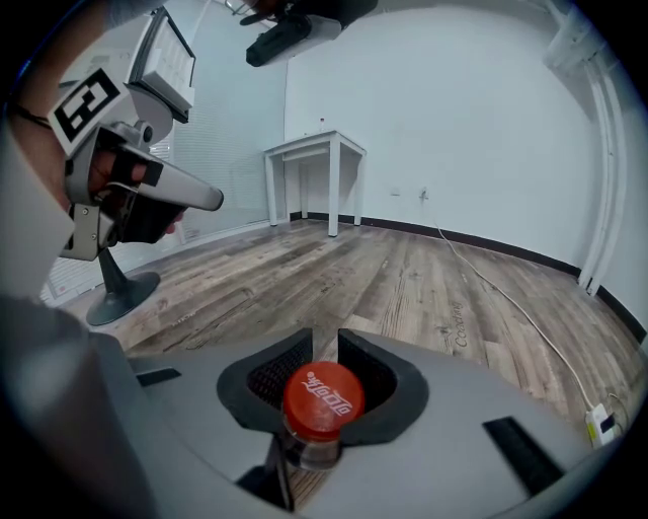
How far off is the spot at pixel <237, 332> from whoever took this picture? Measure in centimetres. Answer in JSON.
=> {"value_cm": 33.6}
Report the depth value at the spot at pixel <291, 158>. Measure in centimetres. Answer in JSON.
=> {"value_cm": 122.9}
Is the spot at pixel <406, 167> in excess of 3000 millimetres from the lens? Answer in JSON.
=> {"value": false}
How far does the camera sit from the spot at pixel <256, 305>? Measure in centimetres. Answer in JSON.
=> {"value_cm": 44.1}
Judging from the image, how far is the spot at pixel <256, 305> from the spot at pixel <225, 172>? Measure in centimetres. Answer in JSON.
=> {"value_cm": 125.0}
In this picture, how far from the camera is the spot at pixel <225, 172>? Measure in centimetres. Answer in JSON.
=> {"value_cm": 109.1}
